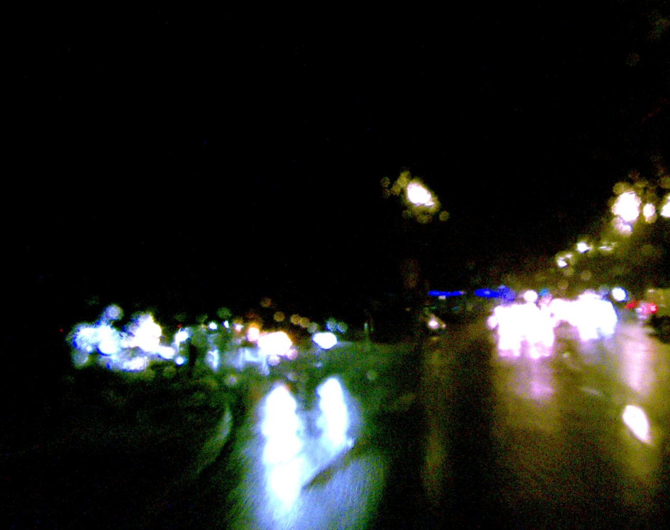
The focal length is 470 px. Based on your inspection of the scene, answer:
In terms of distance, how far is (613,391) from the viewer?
726 centimetres

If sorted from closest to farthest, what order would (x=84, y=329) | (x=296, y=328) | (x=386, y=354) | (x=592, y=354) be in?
(x=592, y=354)
(x=296, y=328)
(x=386, y=354)
(x=84, y=329)

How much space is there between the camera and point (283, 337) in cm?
1358

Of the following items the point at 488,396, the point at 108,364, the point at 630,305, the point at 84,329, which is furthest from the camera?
the point at 84,329

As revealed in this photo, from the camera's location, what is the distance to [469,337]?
72.7 feet

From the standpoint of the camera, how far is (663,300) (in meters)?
16.9

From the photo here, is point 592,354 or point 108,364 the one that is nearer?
point 592,354

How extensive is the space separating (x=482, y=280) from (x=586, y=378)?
62383mm

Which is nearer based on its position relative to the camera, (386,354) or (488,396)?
(488,396)

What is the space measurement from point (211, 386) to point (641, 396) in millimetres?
8032

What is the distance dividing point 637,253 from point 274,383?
37.1 metres

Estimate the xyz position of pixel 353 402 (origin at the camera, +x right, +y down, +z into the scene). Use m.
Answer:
(0.38, 2.54, 8.72)

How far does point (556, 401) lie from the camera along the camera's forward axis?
699 cm

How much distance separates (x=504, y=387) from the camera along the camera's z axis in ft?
28.2

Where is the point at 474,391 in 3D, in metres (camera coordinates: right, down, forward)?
(2.68, 2.41, 8.53)

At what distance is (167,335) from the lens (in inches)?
1028

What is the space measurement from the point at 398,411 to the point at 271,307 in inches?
2587

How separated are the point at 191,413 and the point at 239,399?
2.61 m

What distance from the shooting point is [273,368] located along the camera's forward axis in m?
13.0

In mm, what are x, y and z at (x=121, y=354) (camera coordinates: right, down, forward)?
(-9491, 4286, 24616)

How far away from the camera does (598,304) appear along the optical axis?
4338 centimetres

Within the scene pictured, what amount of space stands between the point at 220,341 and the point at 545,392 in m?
27.5

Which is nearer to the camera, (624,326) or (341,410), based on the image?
(341,410)
